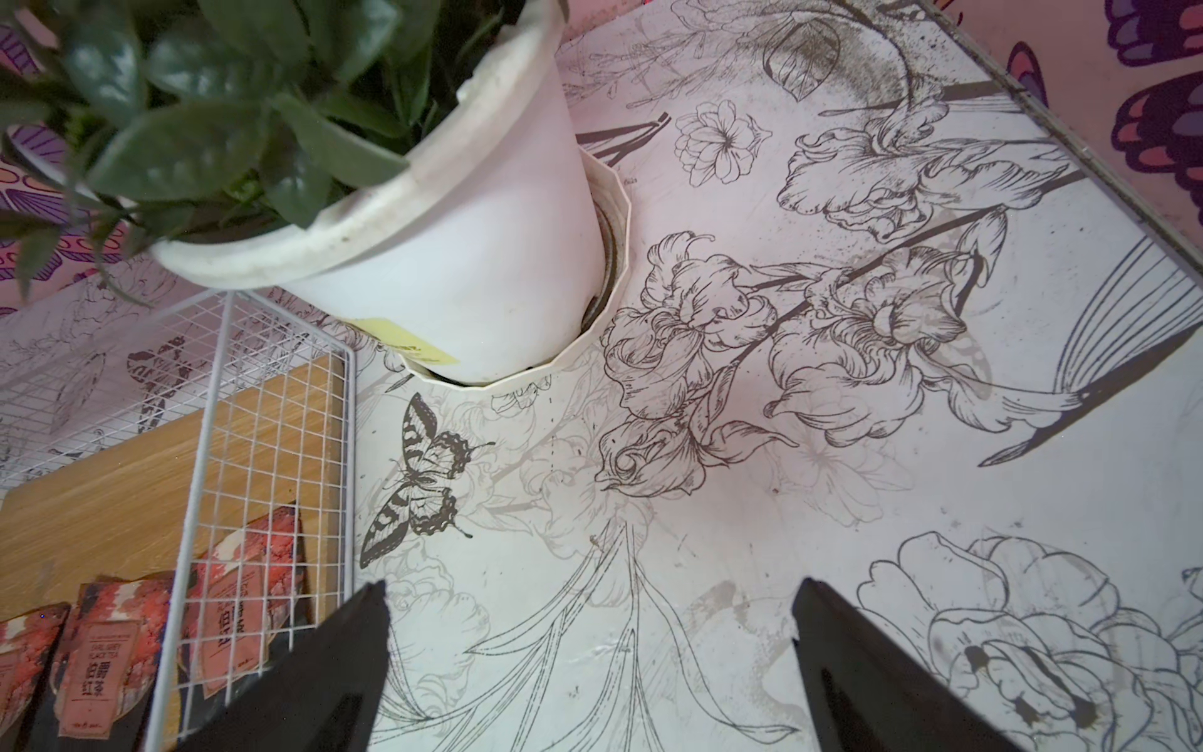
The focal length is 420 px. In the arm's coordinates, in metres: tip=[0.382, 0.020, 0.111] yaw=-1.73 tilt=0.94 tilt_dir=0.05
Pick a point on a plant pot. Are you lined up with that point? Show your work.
Plant pot: at (457, 259)
Going straight down, the gripper lands at: (655, 598)
Offset right in the image ≈ -0.048 m
Offset up in the image ≈ 0.099 m
Image right, in the arm's axes = (cos(yaw), sin(yaw)) = (cos(-1.73), sin(-1.73)) = (-0.159, -0.987)
Image up, in the arm's axes = (-sin(yaw), cos(yaw)) = (0.987, -0.159)
Move = offset right · image right + offset up · image up = -0.048 · (-0.159, -0.987) + 0.099 · (0.987, -0.159) = (0.105, 0.032) m
Target = tip + move = (0.382, 0.020) + (0.105, 0.032) = (0.487, 0.052) m
Distance to move = √(0.105² + 0.032²) = 0.110 m
Lined up (within 0.02 m)? 0.110 ≥ 0.02, so no
